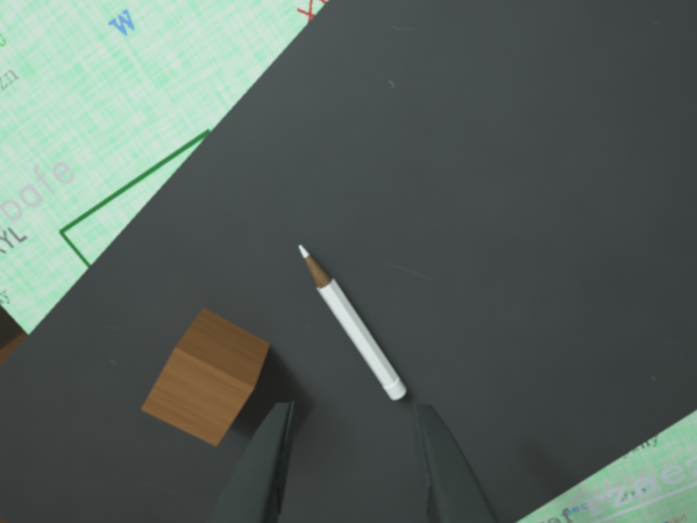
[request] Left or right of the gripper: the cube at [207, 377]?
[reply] That's left.
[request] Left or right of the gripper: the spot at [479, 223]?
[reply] That's right.
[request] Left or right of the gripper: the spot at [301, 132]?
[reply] That's left.
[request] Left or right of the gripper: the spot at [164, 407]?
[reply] That's left.
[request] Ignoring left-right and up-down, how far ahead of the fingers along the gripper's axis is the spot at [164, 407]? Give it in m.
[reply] 0.061 meters along the approach axis.
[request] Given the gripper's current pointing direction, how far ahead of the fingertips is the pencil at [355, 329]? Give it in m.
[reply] Still 0.092 meters.
